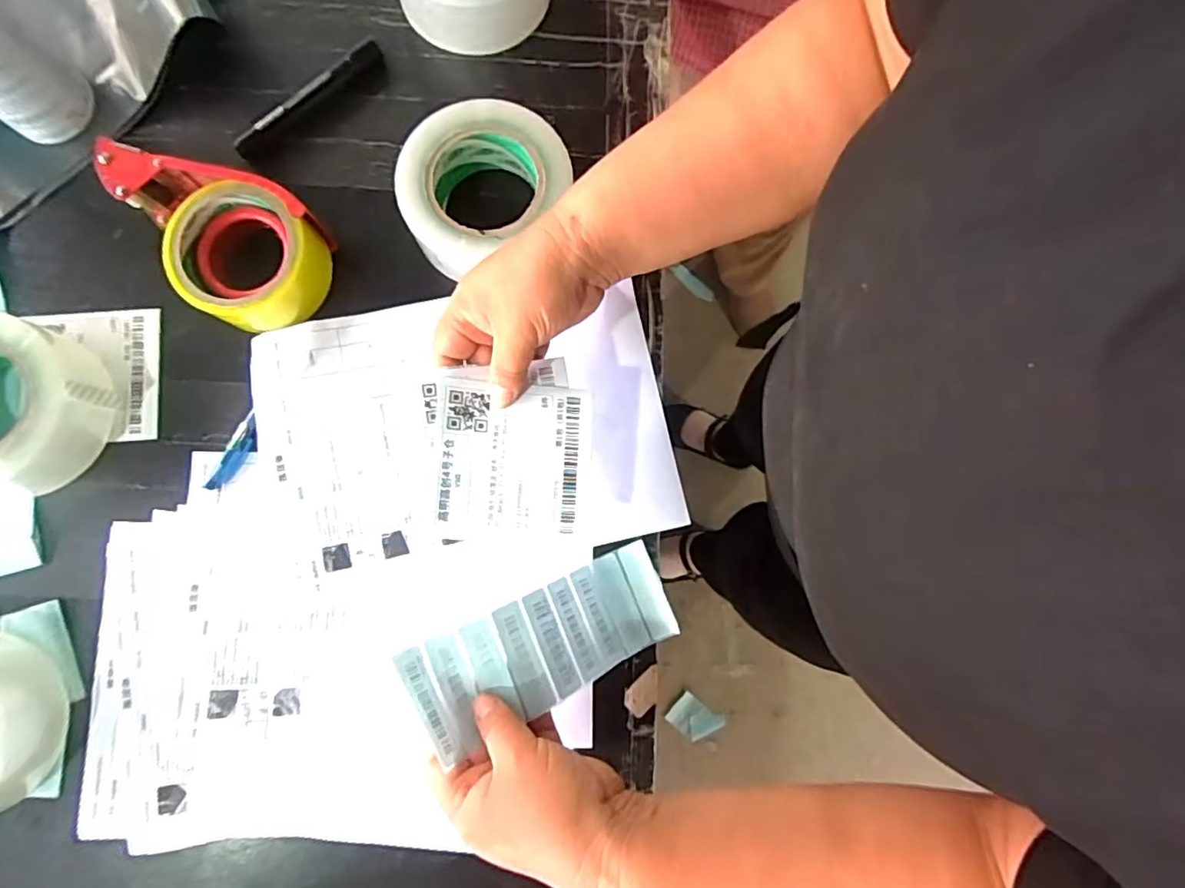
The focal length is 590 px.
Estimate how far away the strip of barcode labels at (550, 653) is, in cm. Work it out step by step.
Opposite edges: (400, 698), (647, 552)
Physical size ~ 19.1 cm
Size in the image = sqrt((647 - 400)**2 + (698 - 552)**2) = 287 px
Distance = focal length * physical size / size in the image = 590 * 19.1 / 287 = 39.3 cm
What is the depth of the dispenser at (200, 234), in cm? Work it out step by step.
Opposite edges: (93, 166), (333, 269)
Physical size ~ 19.1 cm
Size in the image = sqrt((333 - 93)**2 + (269 - 166)**2) = 261 px
Distance = focal length * physical size / size in the image = 590 * 19.1 / 261 = 43.2 cm
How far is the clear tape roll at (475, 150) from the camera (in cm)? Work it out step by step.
Opposite edges: (407, 227), (543, 118)
Physical size ~ 13.1 cm
Size in the image = sqrt((543 - 407)**2 + (227 - 118)**2) = 174 px
Distance = focal length * physical size / size in the image = 590 * 13.1 / 174 = 44.4 cm
